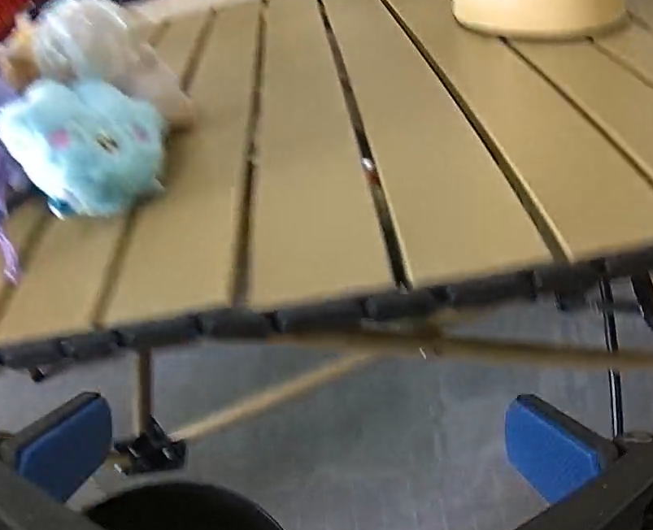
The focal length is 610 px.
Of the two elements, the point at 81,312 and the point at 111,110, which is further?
the point at 111,110

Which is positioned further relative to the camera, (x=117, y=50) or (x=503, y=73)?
(x=503, y=73)

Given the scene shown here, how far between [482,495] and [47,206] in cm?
56.7

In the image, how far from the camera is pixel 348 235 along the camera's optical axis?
0.806 feet

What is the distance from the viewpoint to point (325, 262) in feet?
0.767

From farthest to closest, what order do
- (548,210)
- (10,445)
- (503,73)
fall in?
(503,73)
(548,210)
(10,445)

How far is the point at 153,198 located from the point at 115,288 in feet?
0.248

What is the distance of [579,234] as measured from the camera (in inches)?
8.58

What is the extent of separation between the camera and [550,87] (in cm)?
32.6

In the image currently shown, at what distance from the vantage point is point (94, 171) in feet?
0.894

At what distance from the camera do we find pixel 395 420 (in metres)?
0.771

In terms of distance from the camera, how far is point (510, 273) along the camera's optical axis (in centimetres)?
21.0

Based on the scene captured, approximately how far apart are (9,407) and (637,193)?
996 millimetres

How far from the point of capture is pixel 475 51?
0.392 m

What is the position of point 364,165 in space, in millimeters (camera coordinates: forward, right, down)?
(291, 19, -48)

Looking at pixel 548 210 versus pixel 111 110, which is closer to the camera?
pixel 548 210

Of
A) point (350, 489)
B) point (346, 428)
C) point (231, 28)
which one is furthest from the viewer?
point (346, 428)

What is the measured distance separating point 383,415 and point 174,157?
53.7cm

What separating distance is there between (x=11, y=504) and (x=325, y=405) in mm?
766

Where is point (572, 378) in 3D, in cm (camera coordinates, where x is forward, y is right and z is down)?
(76.0, 33.1, 15.3)

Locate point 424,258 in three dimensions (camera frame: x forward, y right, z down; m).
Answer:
(0.225, 0.037, -0.002)

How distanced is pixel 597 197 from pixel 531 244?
4.4 centimetres

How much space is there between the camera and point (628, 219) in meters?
0.220
